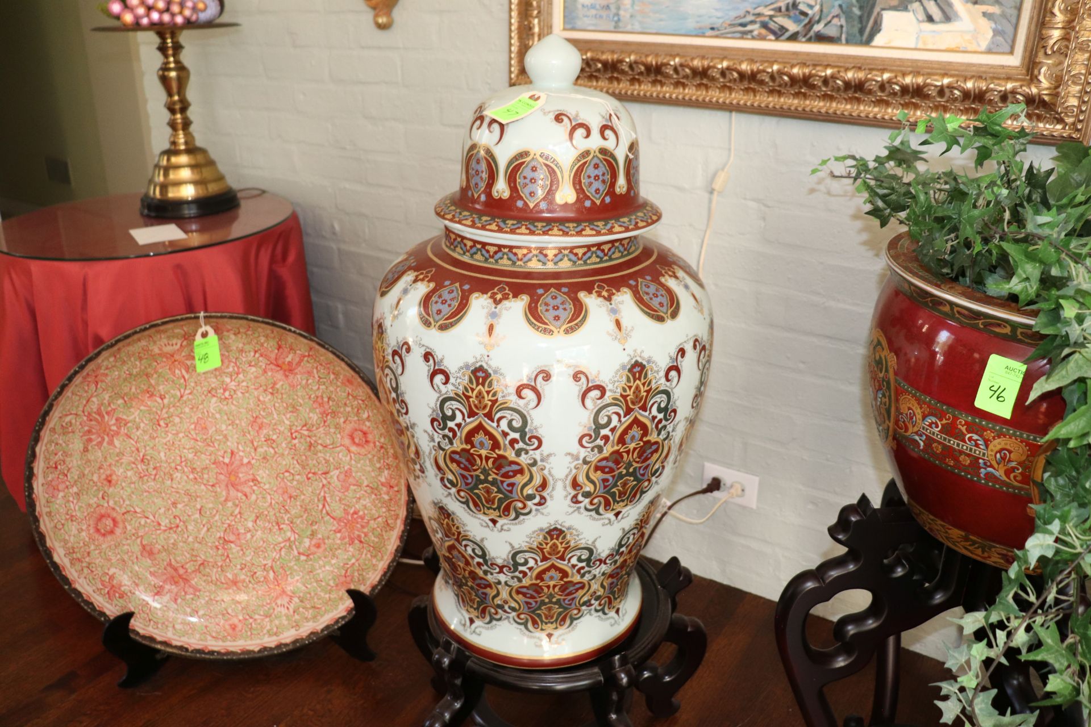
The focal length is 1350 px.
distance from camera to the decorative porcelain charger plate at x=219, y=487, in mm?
around 2132 mm
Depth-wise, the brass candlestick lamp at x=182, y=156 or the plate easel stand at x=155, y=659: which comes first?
the plate easel stand
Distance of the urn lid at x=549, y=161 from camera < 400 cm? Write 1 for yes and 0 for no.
1
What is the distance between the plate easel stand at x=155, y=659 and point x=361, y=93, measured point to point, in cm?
around 101.2 cm
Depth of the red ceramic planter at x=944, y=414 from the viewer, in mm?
around 1457 mm
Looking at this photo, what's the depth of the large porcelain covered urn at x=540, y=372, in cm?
around 159.4 cm
